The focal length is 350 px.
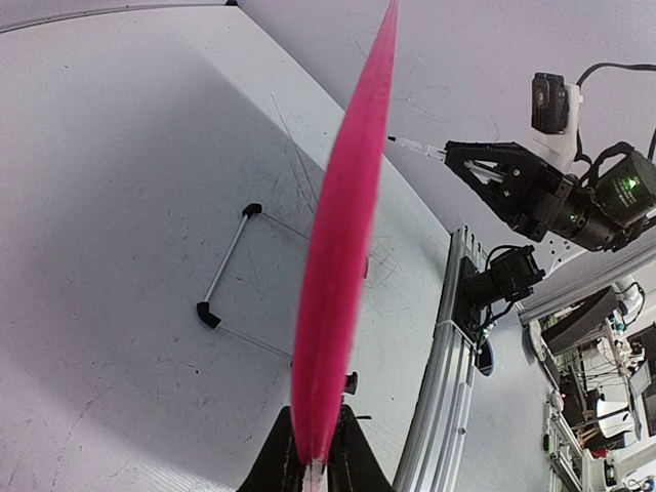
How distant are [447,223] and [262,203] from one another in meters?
0.503

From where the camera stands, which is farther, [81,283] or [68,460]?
[81,283]

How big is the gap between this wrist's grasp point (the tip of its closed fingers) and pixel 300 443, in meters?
0.029

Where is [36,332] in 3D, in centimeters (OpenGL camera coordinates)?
(-20.4, -6.7, -18.8)

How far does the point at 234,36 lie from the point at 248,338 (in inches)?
21.49

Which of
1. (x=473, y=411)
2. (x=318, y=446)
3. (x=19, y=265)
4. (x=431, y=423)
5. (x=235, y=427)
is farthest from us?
(x=473, y=411)

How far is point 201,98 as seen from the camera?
424mm

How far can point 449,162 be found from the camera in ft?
0.948

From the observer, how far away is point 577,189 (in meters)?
0.269

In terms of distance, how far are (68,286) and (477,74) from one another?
2.336 feet

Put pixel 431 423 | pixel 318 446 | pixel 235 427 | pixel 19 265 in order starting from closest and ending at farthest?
pixel 318 446 → pixel 19 265 → pixel 235 427 → pixel 431 423

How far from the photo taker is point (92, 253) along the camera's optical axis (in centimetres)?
24.7

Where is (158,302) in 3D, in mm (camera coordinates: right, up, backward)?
(-135, -53, -268)

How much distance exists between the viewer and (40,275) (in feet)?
0.682

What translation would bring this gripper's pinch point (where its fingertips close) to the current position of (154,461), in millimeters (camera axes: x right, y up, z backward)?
(-121, -111, -107)

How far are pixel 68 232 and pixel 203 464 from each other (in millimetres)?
217

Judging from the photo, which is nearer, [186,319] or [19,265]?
[19,265]

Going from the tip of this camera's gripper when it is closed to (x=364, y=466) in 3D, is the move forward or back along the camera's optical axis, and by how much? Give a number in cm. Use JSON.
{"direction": "back", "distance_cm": 3.2}

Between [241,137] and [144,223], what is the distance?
0.651 ft

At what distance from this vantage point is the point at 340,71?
0.687 meters

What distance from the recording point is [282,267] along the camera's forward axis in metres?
0.380

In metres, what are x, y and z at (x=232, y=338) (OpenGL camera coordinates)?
(-0.078, -0.089, -0.298)

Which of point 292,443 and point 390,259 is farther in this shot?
point 390,259

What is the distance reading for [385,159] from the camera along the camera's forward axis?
2.336 ft

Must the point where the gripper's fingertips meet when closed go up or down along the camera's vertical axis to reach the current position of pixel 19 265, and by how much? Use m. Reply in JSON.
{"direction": "up", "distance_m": 0.032}

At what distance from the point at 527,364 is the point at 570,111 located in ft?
2.279

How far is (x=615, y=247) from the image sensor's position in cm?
28.4
